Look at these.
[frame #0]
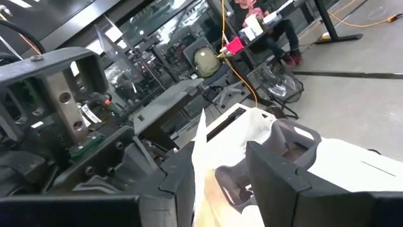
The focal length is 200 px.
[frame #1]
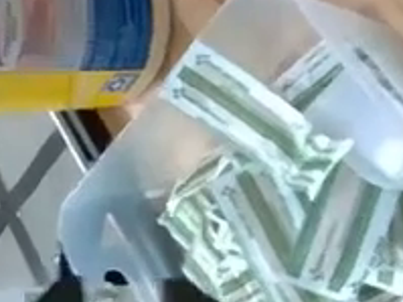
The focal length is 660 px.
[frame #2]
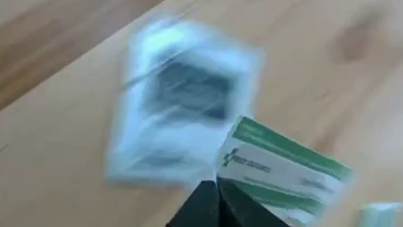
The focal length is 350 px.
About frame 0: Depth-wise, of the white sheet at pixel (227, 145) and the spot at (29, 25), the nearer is the white sheet at pixel (227, 145).
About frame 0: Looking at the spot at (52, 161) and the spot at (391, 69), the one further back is the spot at (391, 69).
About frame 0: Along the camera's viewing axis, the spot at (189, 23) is 3.50 m out.
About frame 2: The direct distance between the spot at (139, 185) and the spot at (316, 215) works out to 0.10 m.
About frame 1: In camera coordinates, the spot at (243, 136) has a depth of 0.30 m.
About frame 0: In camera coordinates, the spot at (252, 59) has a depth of 3.30 m.
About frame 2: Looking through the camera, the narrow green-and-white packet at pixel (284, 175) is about 0.16 m away.
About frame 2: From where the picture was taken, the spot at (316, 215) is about 0.17 m away.
